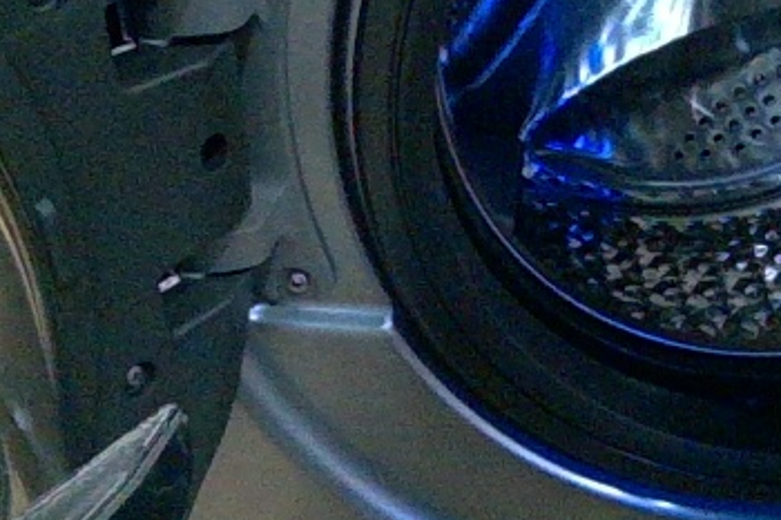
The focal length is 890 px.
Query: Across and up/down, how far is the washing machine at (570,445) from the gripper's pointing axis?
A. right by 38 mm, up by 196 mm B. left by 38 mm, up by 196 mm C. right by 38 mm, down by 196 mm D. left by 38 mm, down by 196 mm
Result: C.
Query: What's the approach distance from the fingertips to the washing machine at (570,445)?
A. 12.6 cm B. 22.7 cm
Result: B.
